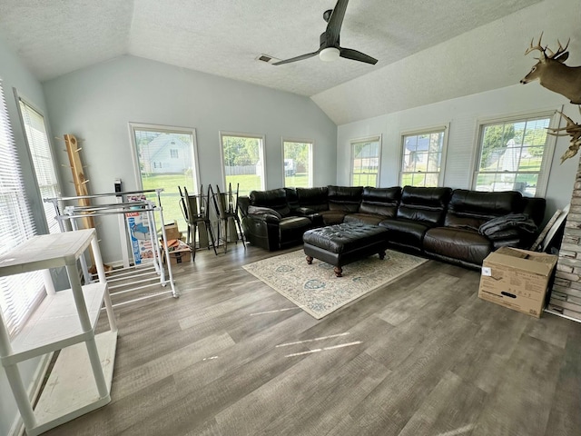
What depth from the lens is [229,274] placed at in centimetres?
315

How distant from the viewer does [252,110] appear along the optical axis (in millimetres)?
4621

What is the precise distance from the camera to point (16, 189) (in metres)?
1.83

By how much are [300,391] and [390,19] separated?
374 centimetres

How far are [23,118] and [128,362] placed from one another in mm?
2420

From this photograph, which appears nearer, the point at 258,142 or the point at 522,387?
the point at 522,387

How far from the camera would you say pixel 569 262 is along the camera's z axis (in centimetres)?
210

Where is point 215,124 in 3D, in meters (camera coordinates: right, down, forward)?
(-1.36, -1.69, 4.23)

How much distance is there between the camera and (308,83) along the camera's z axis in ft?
15.1

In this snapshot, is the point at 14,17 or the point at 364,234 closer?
the point at 14,17

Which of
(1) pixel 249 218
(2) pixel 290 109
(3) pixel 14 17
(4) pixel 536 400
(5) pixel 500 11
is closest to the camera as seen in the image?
(4) pixel 536 400

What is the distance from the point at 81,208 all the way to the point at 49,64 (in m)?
1.85

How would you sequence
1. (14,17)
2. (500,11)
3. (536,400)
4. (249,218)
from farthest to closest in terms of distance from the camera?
(249,218)
(500,11)
(14,17)
(536,400)

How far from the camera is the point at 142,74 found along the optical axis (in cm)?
346

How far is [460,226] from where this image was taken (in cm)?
359

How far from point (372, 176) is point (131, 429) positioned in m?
5.64

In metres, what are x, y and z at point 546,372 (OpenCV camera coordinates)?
(1.70, 1.03, 1.55)

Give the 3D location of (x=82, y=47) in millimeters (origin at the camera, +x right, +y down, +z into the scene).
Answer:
(-2322, -1897, 2600)

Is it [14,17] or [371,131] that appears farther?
[371,131]

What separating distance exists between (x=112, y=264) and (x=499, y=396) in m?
4.53

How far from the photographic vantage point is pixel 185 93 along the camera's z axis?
3.86m

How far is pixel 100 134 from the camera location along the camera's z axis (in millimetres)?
3285

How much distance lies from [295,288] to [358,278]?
82 centimetres
